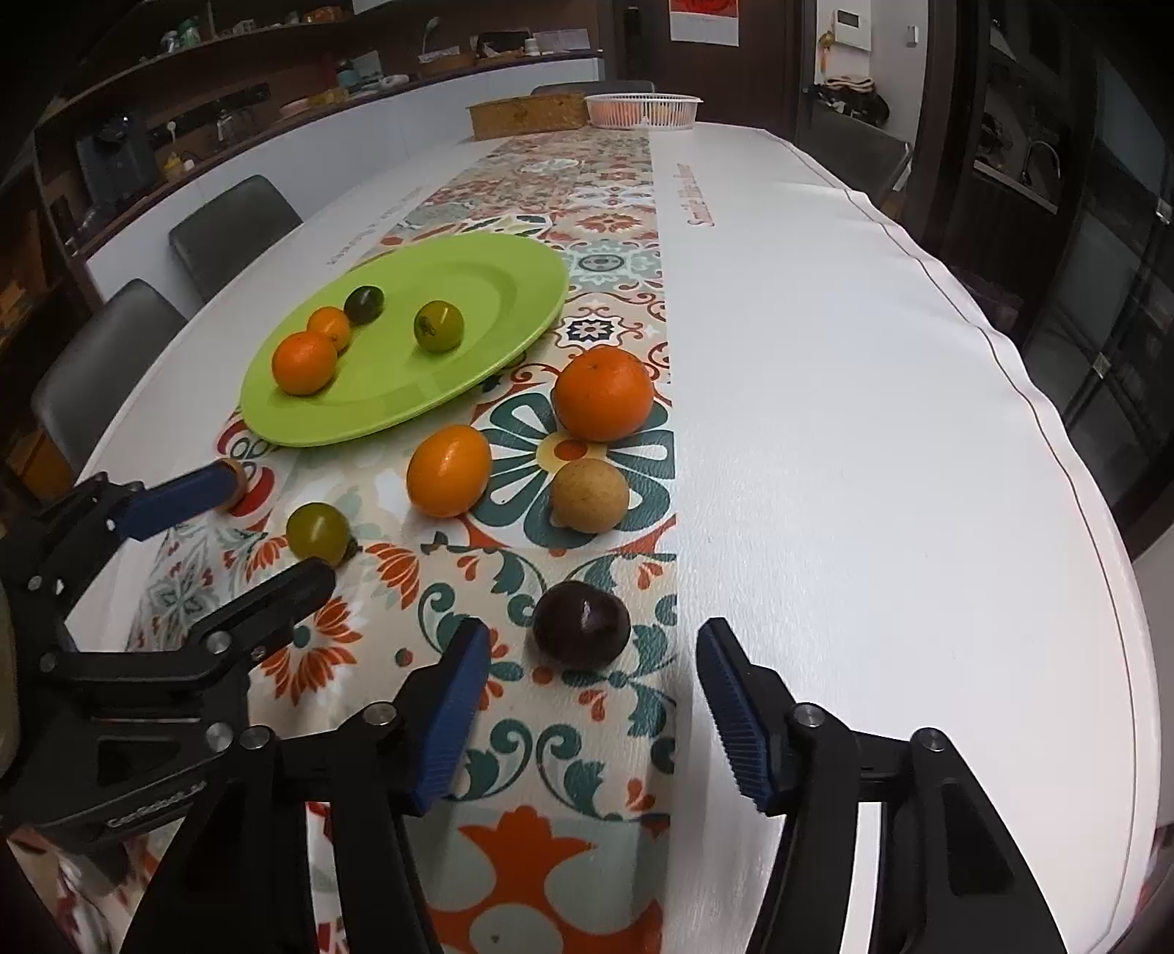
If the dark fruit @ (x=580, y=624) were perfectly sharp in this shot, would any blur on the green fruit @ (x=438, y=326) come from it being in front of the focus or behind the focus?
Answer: behind the focus
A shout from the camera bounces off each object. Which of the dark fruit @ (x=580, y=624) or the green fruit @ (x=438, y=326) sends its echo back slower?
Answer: the green fruit
